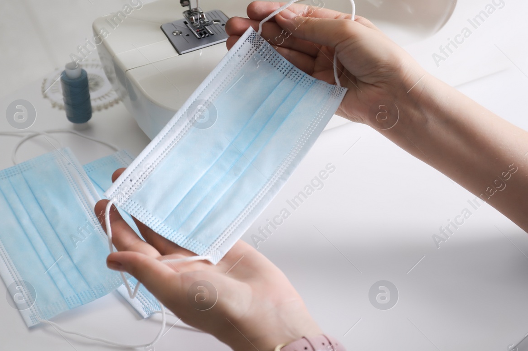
Query: What size is the spool of thread @ (x=76, y=95) along its longest edge, in cm? A rough figure will do. Reply in plain English.
Result: About 6 cm, I think.
Query: What distance is the spool of thread @ (x=76, y=95) from the camera at, in cm? A rough figure will do. Reply in plain English.
Result: 77 cm from the camera.
Query: For a 5 cm opening, is the spool of thread @ (x=76, y=95) narrow enough? Yes or no?
Result: Yes.
